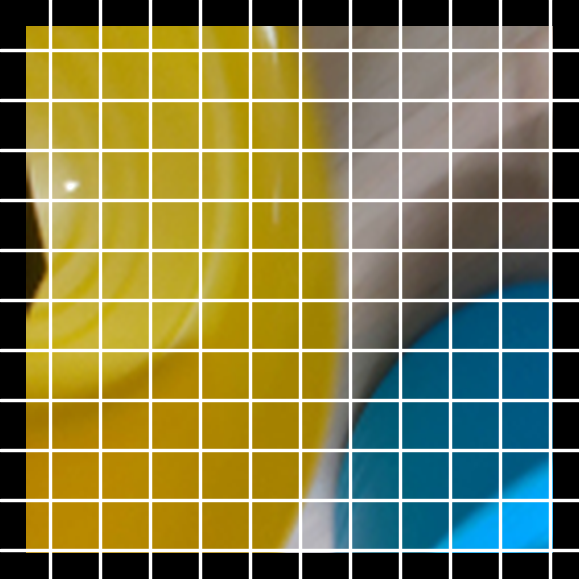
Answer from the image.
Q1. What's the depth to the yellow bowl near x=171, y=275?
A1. About 10.9 centimetres from the camera.

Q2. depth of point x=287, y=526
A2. That's 9.3 centimetres.

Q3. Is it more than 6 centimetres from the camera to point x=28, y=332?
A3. Yep.

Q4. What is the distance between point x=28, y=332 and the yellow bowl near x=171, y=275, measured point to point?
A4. The distance is about 3.2 centimetres.

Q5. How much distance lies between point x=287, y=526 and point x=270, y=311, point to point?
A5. ~3.0 centimetres

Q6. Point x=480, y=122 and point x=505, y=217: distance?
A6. My estimate is 2.0 centimetres.

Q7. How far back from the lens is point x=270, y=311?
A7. Roughly 9.9 centimetres.

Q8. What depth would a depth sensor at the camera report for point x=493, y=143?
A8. 10.9 centimetres.

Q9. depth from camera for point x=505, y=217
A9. Somewhere near 11.8 centimetres.

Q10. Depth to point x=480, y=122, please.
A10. It's 10.6 centimetres away.

